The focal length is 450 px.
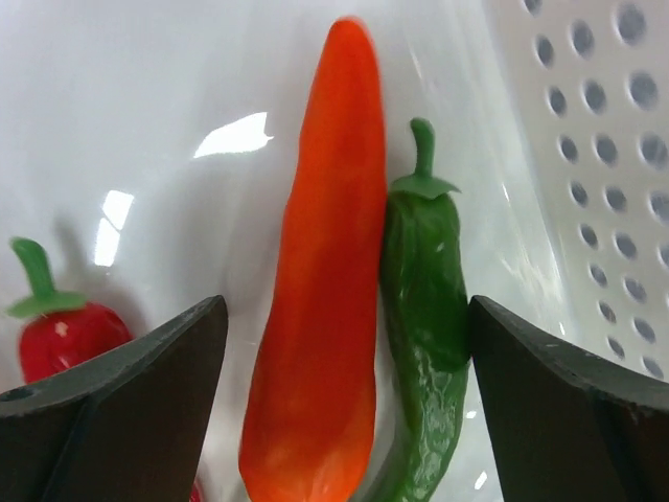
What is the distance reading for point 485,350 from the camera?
0.127m

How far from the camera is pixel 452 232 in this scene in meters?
0.130

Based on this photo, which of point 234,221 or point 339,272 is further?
point 234,221

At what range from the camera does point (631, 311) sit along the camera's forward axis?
0.453 feet

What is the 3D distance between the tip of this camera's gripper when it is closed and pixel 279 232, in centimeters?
3.4

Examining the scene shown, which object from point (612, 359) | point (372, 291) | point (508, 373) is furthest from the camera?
point (612, 359)

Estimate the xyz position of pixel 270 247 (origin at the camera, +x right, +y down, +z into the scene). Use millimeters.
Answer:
(-21, -1, 151)

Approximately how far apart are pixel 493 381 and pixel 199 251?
0.321ft

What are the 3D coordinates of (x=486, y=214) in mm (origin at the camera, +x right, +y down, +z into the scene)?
(54, -13, 158)

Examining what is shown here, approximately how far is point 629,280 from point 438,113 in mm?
79

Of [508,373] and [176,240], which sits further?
[176,240]

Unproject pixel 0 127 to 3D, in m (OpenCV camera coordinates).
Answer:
(-0.096, -0.035, 0.132)

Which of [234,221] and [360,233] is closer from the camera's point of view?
[360,233]

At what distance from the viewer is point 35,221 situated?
0.458 ft

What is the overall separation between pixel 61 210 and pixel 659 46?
0.162 meters

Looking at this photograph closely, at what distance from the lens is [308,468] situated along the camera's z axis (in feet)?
0.405

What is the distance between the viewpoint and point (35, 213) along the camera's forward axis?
139 millimetres

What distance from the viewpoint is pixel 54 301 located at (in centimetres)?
13.1

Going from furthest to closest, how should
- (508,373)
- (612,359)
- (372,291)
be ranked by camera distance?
1. (612,359)
2. (372,291)
3. (508,373)

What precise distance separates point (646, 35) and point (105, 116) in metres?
0.141

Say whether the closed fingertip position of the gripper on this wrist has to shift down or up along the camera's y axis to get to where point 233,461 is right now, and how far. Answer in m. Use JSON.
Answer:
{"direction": "down", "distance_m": 0.059}

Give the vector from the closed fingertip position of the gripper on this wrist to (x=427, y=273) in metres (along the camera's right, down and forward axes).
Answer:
(0.022, -0.013, -0.022)

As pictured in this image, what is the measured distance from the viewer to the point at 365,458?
0.430 ft

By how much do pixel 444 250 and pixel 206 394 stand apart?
78 millimetres

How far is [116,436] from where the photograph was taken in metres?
0.079

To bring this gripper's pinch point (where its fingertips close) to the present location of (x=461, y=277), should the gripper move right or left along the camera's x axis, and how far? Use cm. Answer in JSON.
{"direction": "right", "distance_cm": 3.4}

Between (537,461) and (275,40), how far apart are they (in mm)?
131
